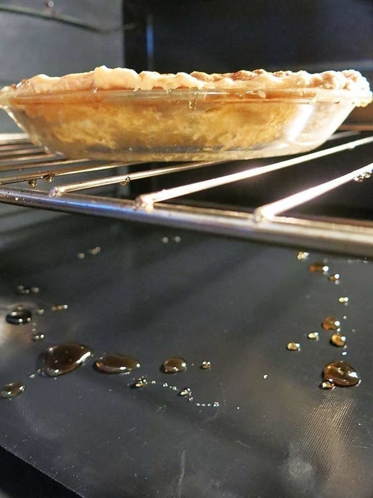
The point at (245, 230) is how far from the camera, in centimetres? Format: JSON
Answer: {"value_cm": 32.3}
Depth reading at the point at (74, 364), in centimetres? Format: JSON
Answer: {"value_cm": 44.7}
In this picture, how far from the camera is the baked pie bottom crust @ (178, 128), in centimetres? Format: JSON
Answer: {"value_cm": 44.4}
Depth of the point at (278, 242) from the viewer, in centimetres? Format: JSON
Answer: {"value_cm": 31.9}
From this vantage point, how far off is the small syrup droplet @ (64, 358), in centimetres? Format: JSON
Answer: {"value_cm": 45.3}
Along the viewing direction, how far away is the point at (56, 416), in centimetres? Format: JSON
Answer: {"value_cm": 40.2}
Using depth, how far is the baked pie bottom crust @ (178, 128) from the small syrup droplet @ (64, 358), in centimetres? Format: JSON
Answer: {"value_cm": 15.9}
